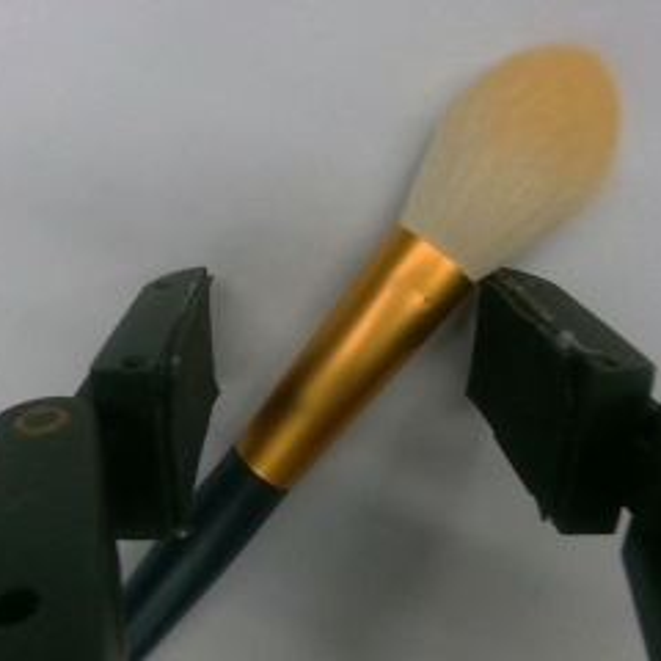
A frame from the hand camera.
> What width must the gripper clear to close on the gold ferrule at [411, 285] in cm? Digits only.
1.2
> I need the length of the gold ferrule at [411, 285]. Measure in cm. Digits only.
4.4
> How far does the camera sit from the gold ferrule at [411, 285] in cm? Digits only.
8.8
